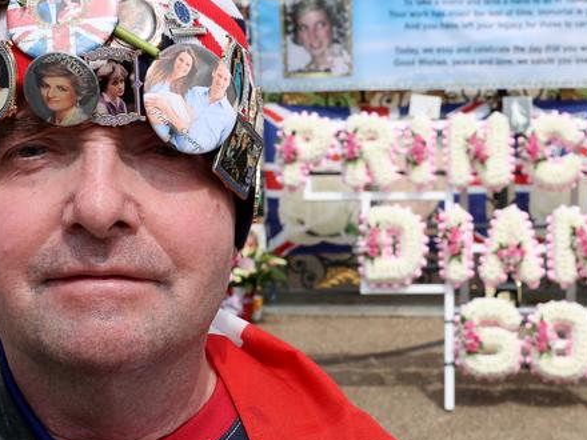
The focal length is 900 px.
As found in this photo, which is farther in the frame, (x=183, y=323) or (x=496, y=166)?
(x=496, y=166)

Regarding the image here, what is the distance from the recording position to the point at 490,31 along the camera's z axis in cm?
682

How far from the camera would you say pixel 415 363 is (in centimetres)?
604

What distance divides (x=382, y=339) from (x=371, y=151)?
79.6 inches

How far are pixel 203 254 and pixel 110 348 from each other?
190 mm

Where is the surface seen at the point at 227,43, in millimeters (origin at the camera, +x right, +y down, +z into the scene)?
(-107, -286, 1453)

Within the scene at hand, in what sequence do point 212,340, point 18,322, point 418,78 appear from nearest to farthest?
point 18,322 → point 212,340 → point 418,78

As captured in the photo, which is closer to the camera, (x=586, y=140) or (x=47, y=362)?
(x=47, y=362)

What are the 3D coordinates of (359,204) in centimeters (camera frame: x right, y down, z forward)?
(58, -13, 783)

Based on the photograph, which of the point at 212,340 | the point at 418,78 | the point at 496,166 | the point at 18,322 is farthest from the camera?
the point at 418,78

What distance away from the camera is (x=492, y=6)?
6.80 m

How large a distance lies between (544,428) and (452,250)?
110 centimetres

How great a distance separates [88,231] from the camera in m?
1.21

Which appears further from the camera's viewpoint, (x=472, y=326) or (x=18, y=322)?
(x=472, y=326)

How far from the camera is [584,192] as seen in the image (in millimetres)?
8112

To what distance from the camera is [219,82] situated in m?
1.40

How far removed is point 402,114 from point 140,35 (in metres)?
6.36

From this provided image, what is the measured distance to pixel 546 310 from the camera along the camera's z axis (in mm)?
5011

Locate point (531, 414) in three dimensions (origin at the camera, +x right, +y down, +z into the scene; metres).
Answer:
(1.30, 1.06, 4.89)

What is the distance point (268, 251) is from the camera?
300 inches

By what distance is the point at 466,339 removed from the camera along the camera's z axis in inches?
199

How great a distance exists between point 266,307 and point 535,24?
3192 mm

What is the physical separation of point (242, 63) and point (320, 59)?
5656 millimetres
